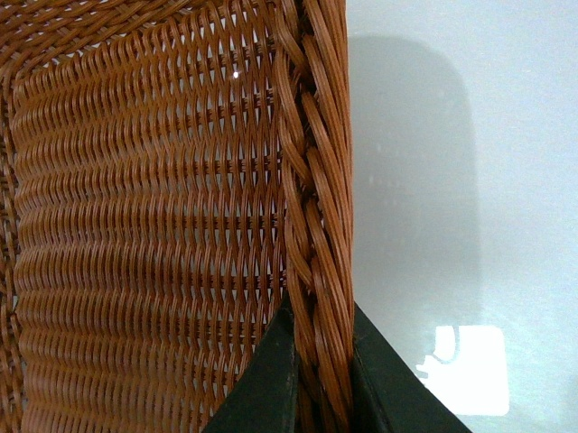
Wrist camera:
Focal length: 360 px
Expressed in the hand's own frame, the displacement to the brown basket @ (175,153) is 61 mm left, 13 mm up and 84 mm forward.
